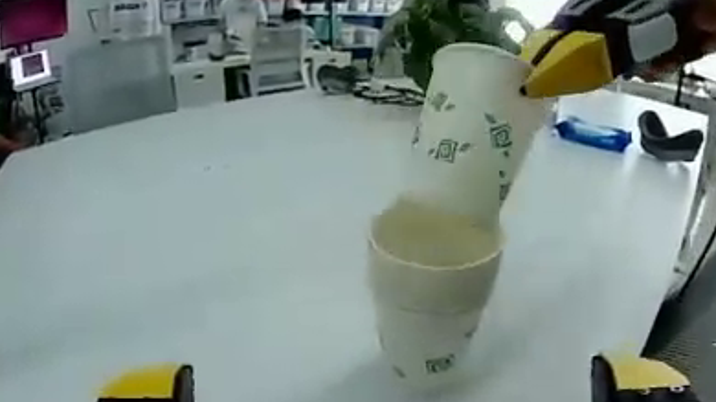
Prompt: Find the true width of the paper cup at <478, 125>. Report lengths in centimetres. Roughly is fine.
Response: 6

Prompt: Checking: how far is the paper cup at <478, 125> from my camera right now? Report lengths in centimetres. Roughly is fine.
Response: 18

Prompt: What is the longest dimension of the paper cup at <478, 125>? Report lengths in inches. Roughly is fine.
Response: 3

